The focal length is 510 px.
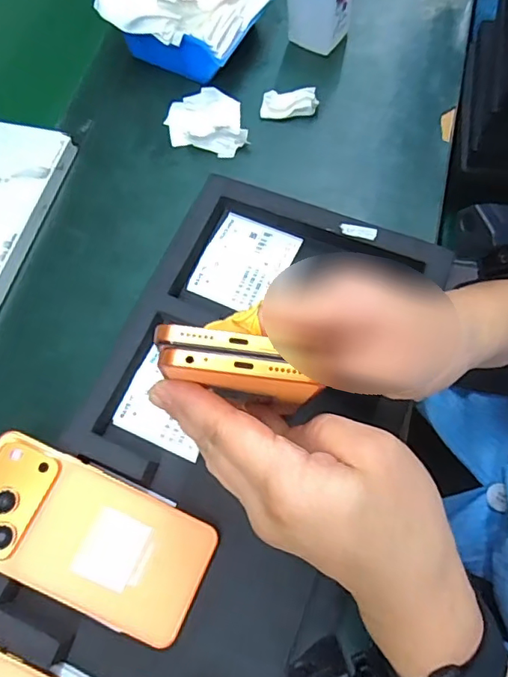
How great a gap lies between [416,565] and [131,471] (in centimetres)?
21.8

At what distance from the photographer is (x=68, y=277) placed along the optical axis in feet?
1.499

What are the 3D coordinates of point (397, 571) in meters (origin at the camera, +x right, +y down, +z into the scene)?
(0.061, 0.097, 0.220)

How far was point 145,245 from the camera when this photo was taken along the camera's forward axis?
18.21 inches

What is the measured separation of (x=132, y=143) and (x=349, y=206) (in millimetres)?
227

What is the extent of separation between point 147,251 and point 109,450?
17.9 cm

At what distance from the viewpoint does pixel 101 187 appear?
1.589ft

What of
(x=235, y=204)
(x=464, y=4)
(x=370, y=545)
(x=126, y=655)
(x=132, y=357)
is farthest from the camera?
(x=464, y=4)

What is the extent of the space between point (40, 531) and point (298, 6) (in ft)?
1.664

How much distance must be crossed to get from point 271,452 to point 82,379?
0.819 feet

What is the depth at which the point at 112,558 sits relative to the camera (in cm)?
35.2

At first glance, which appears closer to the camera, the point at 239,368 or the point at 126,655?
the point at 239,368

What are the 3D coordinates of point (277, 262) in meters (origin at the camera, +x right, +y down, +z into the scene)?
(0.021, -0.067, 0.428)

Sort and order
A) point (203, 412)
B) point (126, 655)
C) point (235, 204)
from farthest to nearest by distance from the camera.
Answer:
point (235, 204)
point (126, 655)
point (203, 412)

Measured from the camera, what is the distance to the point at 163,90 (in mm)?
514

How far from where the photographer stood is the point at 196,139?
1.568ft

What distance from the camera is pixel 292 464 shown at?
0.217 metres

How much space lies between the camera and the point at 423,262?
399 millimetres

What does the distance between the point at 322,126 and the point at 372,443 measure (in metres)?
0.365

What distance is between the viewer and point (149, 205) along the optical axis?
18.72 inches

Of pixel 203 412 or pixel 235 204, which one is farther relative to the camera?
pixel 235 204

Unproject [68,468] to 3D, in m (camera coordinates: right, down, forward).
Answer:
(-0.124, 0.085, 0.362)

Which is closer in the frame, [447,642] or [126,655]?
[447,642]
